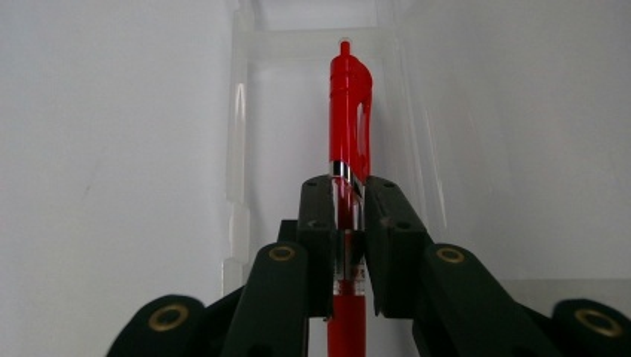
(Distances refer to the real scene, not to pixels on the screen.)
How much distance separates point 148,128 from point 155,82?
2.4 cm

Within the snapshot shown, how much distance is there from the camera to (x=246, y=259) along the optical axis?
134 mm

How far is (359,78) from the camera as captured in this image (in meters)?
0.114

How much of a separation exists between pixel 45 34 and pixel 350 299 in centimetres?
19.6

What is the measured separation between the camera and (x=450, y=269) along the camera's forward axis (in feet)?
0.208

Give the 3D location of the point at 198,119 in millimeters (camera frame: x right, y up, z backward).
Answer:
(-54, 27, -151)

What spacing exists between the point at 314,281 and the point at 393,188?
3.6 centimetres

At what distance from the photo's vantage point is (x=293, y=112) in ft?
0.498

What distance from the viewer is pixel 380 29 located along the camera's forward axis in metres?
0.163

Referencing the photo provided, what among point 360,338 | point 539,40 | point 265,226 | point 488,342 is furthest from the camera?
point 539,40

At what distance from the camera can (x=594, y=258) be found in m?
0.134

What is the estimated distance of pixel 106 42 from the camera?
0.163 m

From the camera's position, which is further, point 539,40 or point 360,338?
point 539,40

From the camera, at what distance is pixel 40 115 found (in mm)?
151

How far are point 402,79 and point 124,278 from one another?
15.1 centimetres

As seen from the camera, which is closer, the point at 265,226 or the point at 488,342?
the point at 488,342

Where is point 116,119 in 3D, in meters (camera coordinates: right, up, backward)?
(-0.093, 0.027, -0.151)

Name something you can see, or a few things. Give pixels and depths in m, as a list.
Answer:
- red plastic click pen (347, 95): 0.109 m
